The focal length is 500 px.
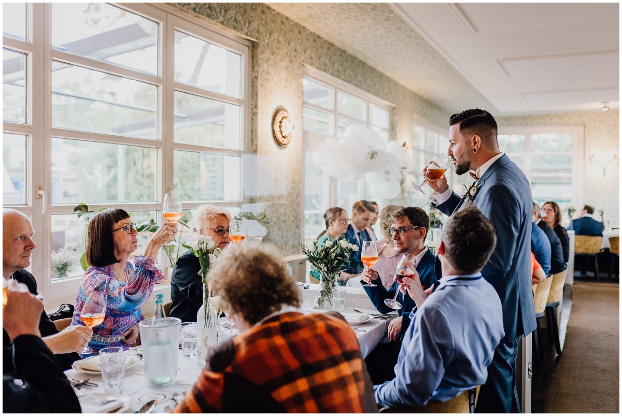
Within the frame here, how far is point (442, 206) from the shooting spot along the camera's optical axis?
2564 mm

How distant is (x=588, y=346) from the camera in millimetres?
4586

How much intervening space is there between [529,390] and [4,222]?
269 centimetres

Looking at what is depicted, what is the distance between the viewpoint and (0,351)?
1.33 metres

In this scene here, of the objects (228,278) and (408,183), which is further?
(408,183)

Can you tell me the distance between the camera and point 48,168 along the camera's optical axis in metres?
3.07

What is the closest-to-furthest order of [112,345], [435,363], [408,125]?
[435,363] → [112,345] → [408,125]

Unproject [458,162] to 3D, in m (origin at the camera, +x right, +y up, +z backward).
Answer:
(0.70, 0.21, -2.38)

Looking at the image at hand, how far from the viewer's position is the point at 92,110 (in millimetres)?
3410

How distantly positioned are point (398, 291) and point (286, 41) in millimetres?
3463

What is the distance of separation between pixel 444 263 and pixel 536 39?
12.9 feet

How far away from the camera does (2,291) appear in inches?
51.0

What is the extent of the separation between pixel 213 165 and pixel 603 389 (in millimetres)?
3559

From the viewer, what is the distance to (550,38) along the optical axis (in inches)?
187

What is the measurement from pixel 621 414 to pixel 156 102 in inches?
140

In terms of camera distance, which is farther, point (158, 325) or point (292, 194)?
point (292, 194)

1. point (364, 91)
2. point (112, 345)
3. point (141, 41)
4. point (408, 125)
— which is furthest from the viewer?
point (408, 125)

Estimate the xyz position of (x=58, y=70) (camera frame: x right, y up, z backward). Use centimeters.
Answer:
(-159, 87, -315)

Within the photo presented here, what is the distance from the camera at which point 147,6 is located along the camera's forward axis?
369 cm

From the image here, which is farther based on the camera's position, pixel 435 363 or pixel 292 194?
pixel 292 194

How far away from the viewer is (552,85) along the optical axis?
7141 mm

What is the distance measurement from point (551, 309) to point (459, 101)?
6164 mm

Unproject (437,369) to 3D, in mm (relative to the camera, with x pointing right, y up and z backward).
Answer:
(395, -504, -1558)
